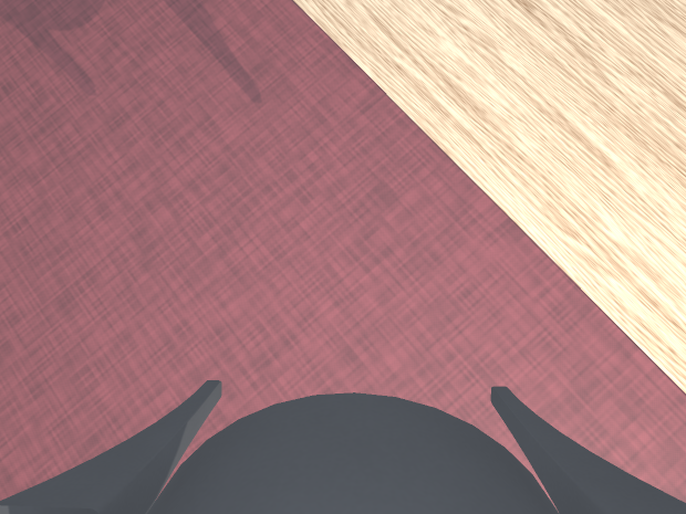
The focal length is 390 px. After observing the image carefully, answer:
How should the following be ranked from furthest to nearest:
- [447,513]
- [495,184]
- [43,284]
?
1. [495,184]
2. [43,284]
3. [447,513]

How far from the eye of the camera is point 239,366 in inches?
10.24

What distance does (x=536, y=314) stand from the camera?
24.9 cm

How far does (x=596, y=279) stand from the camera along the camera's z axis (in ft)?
2.817

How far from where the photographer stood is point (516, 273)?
0.255m

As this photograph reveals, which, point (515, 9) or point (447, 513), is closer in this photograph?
point (447, 513)

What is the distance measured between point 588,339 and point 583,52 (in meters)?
0.993

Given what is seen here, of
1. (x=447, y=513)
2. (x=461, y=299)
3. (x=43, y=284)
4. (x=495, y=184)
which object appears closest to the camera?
(x=447, y=513)

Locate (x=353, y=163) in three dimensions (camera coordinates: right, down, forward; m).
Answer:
(0.008, -0.067, 0.277)

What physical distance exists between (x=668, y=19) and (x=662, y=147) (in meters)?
0.332

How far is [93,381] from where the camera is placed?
26.7cm

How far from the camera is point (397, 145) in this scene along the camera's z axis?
27.7 cm

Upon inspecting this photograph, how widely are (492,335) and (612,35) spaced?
1072mm

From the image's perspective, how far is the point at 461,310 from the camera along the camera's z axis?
254mm

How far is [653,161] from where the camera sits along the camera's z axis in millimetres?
891

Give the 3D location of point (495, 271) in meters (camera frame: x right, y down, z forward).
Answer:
(0.100, 0.009, 0.256)

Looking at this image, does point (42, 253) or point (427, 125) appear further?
point (427, 125)

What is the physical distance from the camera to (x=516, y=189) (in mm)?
908

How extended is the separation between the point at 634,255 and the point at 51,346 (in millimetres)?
1032

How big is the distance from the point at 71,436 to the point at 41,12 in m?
0.337

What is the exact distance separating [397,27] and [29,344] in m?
1.047

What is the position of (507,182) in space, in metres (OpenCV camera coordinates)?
(0.384, -0.173, 0.913)

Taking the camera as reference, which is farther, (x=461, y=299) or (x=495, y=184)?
(x=495, y=184)
